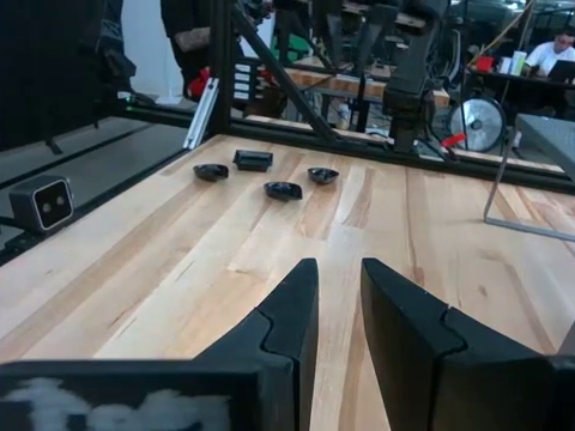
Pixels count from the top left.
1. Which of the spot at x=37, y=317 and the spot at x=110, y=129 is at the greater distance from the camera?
The spot at x=110, y=129
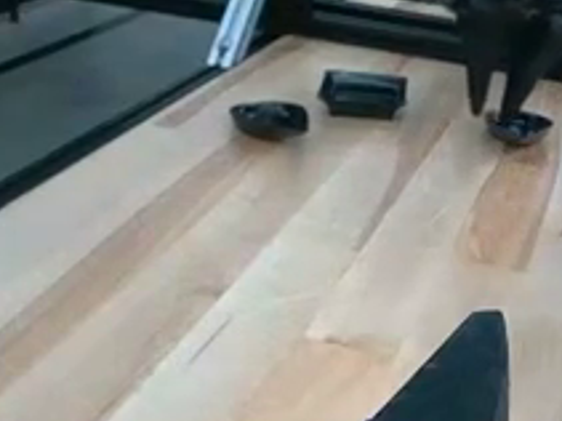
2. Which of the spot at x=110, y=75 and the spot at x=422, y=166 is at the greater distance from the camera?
The spot at x=110, y=75
